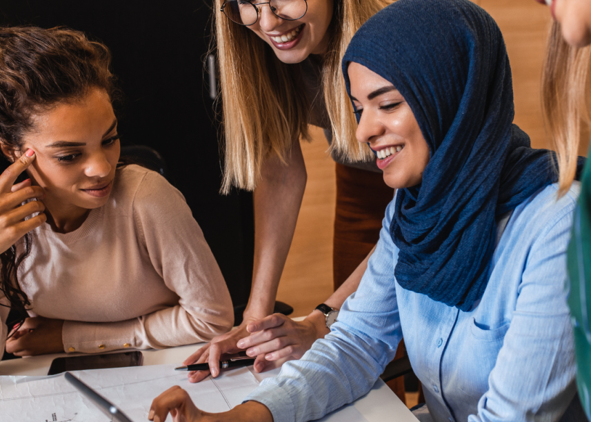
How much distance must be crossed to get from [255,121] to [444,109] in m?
0.64

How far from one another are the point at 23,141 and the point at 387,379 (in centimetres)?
86

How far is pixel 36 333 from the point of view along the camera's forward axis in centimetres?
125

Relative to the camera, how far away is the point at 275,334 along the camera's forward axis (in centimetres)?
111

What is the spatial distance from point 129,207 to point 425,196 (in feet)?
2.25

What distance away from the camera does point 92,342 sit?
1262mm

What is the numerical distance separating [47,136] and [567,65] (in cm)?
96

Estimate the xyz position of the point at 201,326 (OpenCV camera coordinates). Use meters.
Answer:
(-0.20, 0.24, 1.29)

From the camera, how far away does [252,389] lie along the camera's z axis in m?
1.00

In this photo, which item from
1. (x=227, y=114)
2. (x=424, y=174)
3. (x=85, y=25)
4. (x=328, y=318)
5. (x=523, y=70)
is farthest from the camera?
(x=523, y=70)

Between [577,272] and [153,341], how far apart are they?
3.13 feet

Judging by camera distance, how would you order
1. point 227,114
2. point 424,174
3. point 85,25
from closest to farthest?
point 424,174
point 227,114
point 85,25

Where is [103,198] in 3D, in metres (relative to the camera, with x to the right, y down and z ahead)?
(-0.40, -0.02, 1.30)

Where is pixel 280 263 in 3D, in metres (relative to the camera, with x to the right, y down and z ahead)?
(-0.04, 0.13, 1.58)

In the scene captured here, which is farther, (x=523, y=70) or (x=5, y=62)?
(x=523, y=70)

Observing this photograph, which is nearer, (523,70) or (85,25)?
(85,25)

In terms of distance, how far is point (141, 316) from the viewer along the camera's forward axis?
1.35 m

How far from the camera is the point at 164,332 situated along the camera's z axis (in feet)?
4.16

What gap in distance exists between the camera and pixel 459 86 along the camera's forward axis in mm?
948

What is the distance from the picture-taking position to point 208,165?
2656 millimetres

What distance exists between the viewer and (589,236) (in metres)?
0.46

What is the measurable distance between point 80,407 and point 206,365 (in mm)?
218

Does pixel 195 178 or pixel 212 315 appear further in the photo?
pixel 195 178
